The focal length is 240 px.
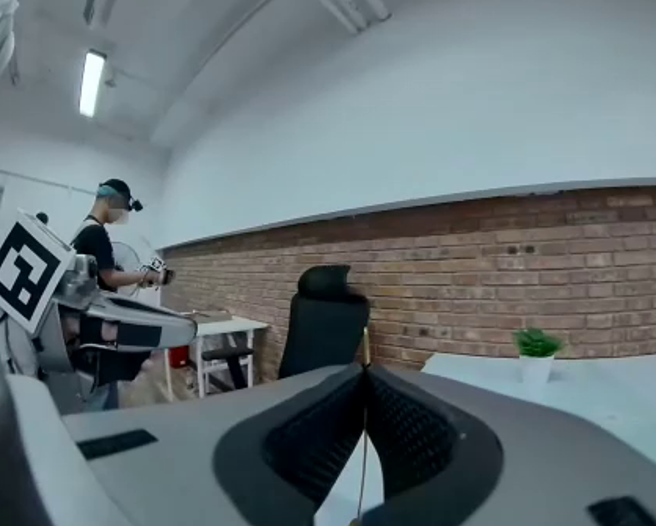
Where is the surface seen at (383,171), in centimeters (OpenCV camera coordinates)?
(25.0, -42.3, 102.6)

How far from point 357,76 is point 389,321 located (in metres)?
1.422

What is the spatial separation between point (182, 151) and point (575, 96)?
4146mm

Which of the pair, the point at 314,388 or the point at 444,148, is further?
the point at 444,148

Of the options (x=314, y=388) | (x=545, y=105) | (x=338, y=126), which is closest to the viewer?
(x=314, y=388)

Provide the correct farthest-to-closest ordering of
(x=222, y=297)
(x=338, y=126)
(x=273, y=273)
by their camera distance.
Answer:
1. (x=222, y=297)
2. (x=273, y=273)
3. (x=338, y=126)

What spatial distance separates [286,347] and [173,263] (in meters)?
2.668

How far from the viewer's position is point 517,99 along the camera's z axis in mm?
647

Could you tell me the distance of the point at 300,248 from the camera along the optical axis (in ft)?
4.958

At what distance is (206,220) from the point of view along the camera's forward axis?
2.161 metres

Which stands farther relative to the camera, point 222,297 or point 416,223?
point 222,297

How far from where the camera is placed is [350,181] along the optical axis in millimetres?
1143

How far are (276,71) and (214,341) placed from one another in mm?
2333

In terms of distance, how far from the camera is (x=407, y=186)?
949 mm

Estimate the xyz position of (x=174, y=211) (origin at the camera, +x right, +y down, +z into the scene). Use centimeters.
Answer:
(-199.9, -63.0, 287.0)

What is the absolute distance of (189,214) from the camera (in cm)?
250.5

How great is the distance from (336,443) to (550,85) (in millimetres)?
1278

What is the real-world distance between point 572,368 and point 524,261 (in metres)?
0.443

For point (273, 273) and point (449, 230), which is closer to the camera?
point (449, 230)

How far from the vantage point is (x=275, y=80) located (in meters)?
1.754

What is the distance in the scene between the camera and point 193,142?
2820mm

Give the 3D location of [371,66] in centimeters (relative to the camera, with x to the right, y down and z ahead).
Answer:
(21.2, -116.7, 113.3)

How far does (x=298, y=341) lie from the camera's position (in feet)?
3.908
